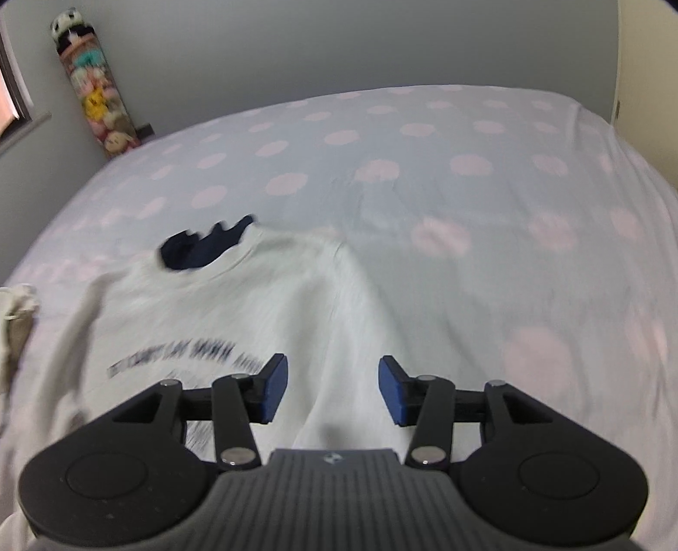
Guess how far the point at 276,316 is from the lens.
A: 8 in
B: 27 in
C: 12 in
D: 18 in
C
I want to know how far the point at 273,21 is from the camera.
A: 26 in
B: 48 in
B
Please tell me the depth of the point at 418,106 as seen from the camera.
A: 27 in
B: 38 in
A
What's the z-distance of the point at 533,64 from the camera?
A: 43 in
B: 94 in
A
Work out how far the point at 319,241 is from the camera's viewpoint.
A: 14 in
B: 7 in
A
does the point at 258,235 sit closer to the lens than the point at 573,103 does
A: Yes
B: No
A
